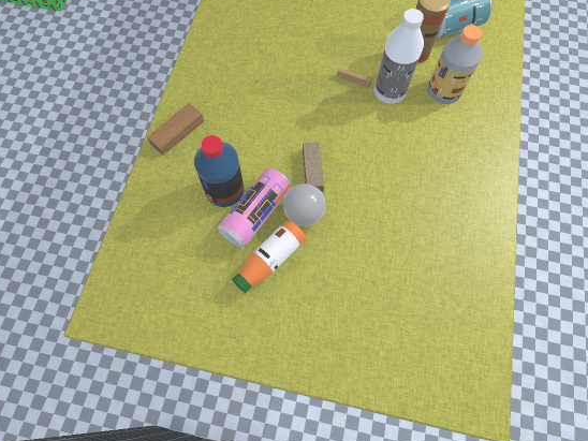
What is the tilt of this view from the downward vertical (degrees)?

22 degrees

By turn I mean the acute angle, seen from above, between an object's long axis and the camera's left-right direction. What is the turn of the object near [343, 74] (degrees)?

24 degrees

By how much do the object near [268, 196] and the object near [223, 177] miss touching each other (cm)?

1.2 cm

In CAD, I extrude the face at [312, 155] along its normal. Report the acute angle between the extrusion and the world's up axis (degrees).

0 degrees

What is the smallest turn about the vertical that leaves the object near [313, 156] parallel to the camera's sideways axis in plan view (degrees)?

86 degrees

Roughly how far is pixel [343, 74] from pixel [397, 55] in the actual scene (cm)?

14.0 cm

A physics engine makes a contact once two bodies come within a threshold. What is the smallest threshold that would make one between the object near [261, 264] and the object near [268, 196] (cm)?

1.7 cm

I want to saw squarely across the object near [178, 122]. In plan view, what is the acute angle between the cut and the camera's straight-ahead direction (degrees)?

47 degrees

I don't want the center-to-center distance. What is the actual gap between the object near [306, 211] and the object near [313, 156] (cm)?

0.6 cm

